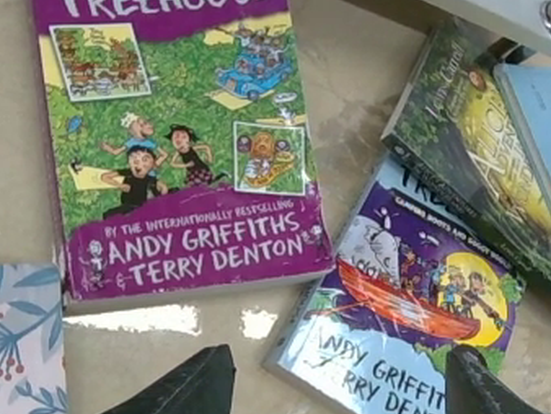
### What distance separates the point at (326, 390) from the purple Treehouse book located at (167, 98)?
16.9 cm

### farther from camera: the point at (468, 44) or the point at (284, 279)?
The point at (468, 44)

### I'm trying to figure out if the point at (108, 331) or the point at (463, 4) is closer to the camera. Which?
The point at (108, 331)

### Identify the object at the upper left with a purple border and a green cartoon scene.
It is a book by Andy Griffiths and Terry Denton.

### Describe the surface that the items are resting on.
They are resting on a smooth, shiny beige surface that reflects light.

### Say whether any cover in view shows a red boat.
Yes, one does.

